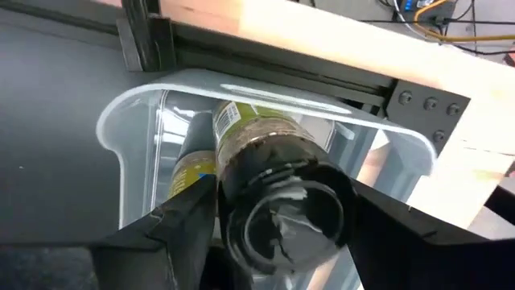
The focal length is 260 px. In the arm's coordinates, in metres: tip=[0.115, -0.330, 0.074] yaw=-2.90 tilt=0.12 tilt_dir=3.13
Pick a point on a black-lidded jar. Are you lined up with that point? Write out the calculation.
Black-lidded jar: pixel (286, 194)
Going straight down, the gripper lands at: (281, 186)
Offset right in the image ≈ -0.006 m
Offset up in the image ≈ 0.015 m (measured parallel to the ground, though from here the point appears below the landing spot)
Image right, in the arm's axes = (cos(yaw), sin(yaw)) = (cos(-2.90), sin(-2.90)) = (-0.971, -0.239)
Image up, in the arm's axes = (-sin(yaw), cos(yaw)) = (0.239, -0.971)
Move = offset right × image right + offset up × image up = -0.006 × (-0.971, -0.239) + 0.015 × (0.239, -0.971) = (0.009, -0.013) m
New position = tip + move = (0.115, -0.330) + (0.009, -0.013) = (0.124, -0.343) m
Distance to move = √(0.009² + (-0.013)²) = 0.016 m
Lined up (within 0.02 m)? 0.016 < 0.02, so yes
